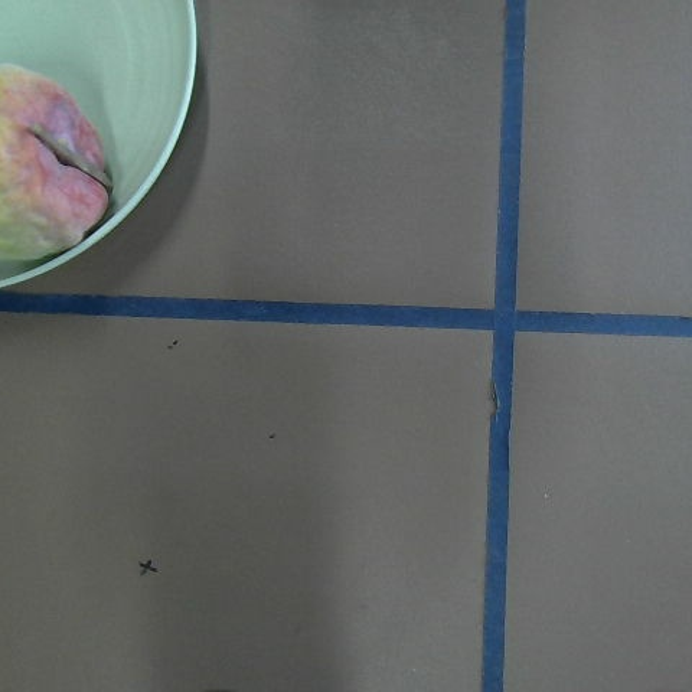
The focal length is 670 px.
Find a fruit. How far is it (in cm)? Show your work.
Position in the image: (13, 180)
Edge pixels: (15, 65), (15, 258)
Span in pixels = 258 - 65 = 193 px
Physical span ≈ 7.7 cm
Distance = focal length · physical span / span in pixels = 670 · 7.7 / 193 = 26.7 cm
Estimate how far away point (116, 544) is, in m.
0.318
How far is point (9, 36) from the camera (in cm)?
32.4
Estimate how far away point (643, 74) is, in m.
0.328
